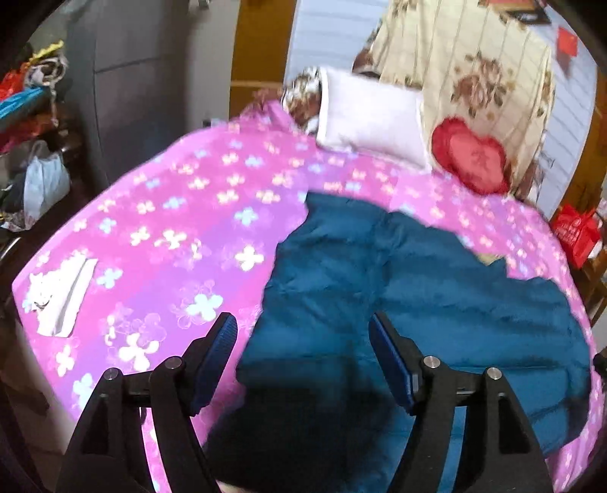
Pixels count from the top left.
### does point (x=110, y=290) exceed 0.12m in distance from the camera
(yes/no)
yes

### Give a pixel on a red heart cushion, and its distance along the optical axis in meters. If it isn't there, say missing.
(x=470, y=156), 0.748m

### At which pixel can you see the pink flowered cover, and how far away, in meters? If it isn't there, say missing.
(x=171, y=212), 0.339m

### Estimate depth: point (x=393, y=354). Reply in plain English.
From where the picture was taken, point (x=393, y=354) is about 0.082m away.

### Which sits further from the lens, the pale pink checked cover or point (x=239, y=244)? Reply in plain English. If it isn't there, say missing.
missing

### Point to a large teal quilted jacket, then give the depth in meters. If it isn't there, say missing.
(x=398, y=288), 0.186m

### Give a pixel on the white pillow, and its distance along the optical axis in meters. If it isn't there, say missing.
(x=370, y=114), 0.642m

